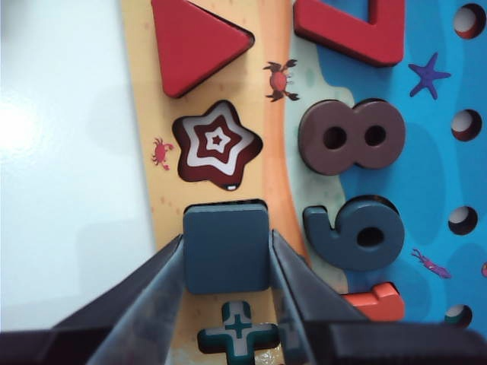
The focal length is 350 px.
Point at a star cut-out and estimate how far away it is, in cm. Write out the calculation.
Location: (205, 160)
Edge pixels: (178, 166), (254, 133)
Size in pixels = sqrt((254 - 178)^2 + (166 - 133)^2) = 83 px
Physical size: about 3.3 cm
Distance from the camera = focal length * physical size / size in pixels = 350 * 3.3 / 83 = 13.9 cm
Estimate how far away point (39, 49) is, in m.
0.122
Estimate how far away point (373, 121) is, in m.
0.127
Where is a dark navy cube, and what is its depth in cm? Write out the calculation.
Location: (225, 237)
Edge pixels: (224, 204), (229, 292)
Size in pixels = sqrt((229 - 224)^2 + (292 - 204)^2) = 88 px
Physical size: about 3.3 cm
Distance from the camera = focal length * physical size / size in pixels = 350 * 3.3 / 88 = 13.1 cm
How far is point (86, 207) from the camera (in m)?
0.133
